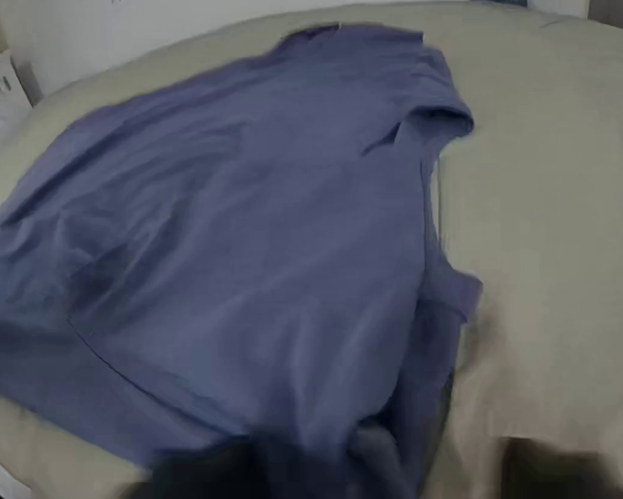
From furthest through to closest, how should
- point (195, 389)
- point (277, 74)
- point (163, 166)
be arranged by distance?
1. point (277, 74)
2. point (163, 166)
3. point (195, 389)

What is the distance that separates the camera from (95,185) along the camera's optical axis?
1.039 feet

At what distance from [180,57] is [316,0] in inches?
19.24

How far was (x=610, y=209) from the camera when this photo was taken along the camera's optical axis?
0.163 metres

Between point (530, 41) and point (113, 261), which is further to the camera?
point (530, 41)

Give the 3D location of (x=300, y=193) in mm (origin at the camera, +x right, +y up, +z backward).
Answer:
(-8, 37, -228)

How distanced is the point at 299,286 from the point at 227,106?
0.253 m

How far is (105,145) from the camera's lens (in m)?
0.381

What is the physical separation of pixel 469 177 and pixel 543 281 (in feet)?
0.291

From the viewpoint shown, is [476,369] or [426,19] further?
[426,19]

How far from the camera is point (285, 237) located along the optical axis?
0.204 m

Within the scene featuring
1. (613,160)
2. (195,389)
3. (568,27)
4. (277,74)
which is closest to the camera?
(195,389)

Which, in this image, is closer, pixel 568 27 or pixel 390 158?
pixel 390 158

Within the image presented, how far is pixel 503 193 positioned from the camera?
19.0cm

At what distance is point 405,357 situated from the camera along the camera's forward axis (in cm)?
13.8

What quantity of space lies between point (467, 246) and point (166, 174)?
0.825 feet

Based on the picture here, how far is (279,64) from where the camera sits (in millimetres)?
393

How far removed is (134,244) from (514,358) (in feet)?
0.831

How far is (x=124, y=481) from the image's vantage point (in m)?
0.134

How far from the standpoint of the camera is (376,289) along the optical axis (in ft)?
0.532

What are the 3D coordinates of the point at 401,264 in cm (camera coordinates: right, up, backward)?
(4.5, -0.7, -16.9)

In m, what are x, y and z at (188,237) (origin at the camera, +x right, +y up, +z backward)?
(-0.083, 0.010, -0.226)

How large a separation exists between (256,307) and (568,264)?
0.550 ft
